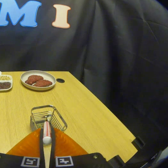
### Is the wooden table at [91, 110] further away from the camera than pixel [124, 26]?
Nope

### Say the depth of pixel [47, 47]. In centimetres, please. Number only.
80.6

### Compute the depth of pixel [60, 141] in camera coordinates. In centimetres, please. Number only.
9.6

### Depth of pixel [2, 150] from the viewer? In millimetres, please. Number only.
154

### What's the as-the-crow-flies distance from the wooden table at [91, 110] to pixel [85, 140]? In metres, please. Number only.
0.178

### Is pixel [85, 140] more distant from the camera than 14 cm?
Yep

